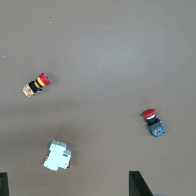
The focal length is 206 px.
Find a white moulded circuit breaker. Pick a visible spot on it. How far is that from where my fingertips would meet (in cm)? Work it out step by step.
Where the fingertips would meet: pixel (68, 175), depth ≈ 16.4 cm
White moulded circuit breaker: pixel (58, 155), depth ≈ 59.2 cm
Ahead = object depth - fingertip depth = 59.2 - 16.4 = 42.8 cm
Right of the fingertips ≈ -5.8 cm
Down from the fingertips ≈ 9.9 cm
Total distance = sqrt(ahead^2 + right^2 + down^2) = sqrt(42.8^2 + (-5.8)^2 + 9.9^2) = 44.3 cm
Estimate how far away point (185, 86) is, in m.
0.60
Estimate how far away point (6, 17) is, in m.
0.58
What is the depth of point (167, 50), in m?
0.59
